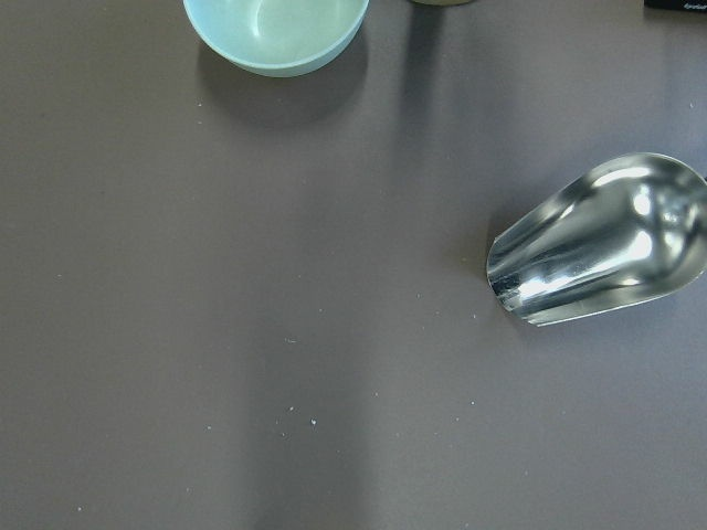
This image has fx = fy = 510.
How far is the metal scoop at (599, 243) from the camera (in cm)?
36.0
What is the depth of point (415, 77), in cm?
39.6
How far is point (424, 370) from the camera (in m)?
0.379
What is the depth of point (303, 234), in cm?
39.3
